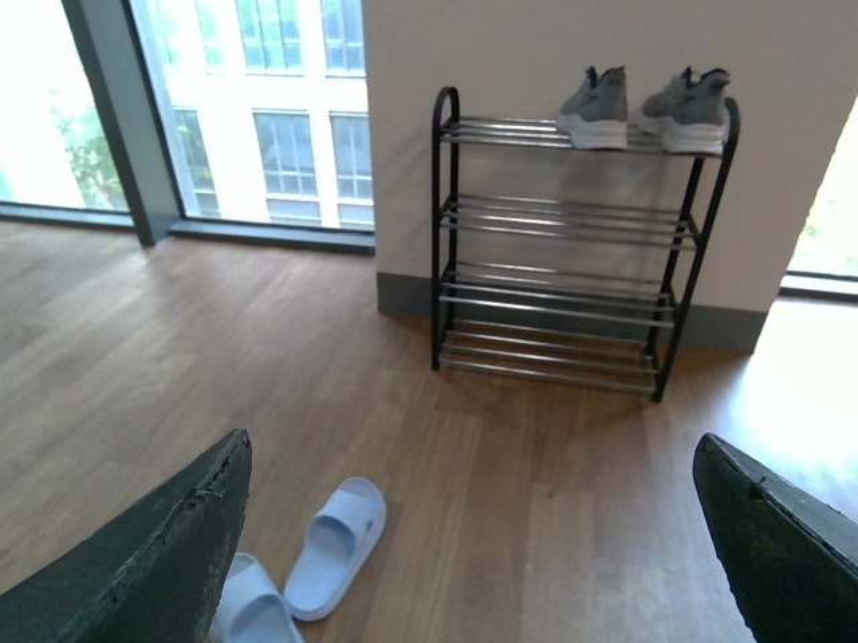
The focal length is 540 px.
[request] Pulling the grey knit sneaker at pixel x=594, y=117 to centre it in the picture: is the leading edge its left or right side?
A: right
B: left
[reply] B
[request] A gripper sweeps horizontally across the image from the right edge to the left edge. Which does it pass first, the grey knit sneaker or the pale blue slide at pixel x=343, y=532?
A: the grey knit sneaker
B: the pale blue slide
[reply] A
